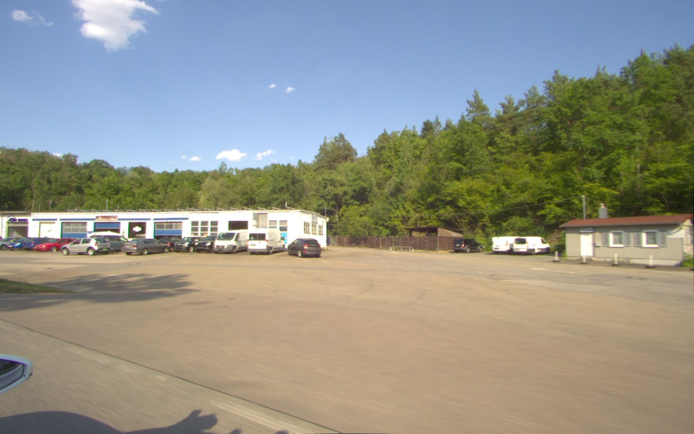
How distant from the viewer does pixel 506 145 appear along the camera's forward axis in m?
54.4

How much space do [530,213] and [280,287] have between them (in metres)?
39.7

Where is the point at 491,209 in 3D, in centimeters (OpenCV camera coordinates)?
(1982, -186, 4891)

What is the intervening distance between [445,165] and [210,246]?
41242mm

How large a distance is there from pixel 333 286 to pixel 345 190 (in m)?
58.7

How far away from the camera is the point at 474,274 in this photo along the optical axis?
796 inches

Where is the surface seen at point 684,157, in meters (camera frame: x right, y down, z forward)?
(31.28, -5.93, 32.98)

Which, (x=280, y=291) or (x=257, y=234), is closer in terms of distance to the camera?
(x=280, y=291)

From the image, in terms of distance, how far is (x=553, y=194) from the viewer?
4189 cm

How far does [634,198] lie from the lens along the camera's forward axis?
3745 centimetres

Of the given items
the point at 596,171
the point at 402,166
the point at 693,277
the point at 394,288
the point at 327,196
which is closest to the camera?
the point at 394,288

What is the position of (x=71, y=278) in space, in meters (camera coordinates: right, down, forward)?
(-12.64, 2.42, 16.23)

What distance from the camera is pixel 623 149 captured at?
3858 cm

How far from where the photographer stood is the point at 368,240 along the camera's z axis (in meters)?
60.3

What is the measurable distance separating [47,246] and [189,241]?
16.1 meters

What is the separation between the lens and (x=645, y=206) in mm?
39228

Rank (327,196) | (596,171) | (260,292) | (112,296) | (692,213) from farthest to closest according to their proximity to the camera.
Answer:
1. (327,196)
2. (596,171)
3. (692,213)
4. (260,292)
5. (112,296)

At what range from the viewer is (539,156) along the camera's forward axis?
185 feet

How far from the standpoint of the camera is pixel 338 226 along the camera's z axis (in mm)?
72335

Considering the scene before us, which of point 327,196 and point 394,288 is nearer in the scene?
point 394,288

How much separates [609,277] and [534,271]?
170 inches

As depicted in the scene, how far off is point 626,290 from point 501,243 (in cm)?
2449

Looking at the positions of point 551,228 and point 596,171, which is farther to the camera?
point 551,228
